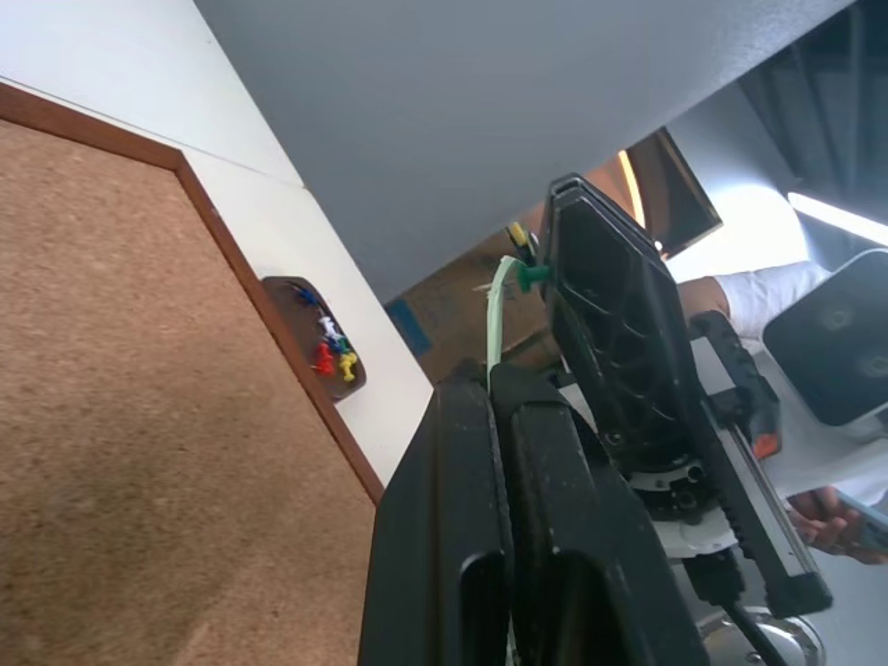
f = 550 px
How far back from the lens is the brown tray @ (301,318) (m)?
approx. 0.348 meters
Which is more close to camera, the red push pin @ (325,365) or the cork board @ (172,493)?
the cork board
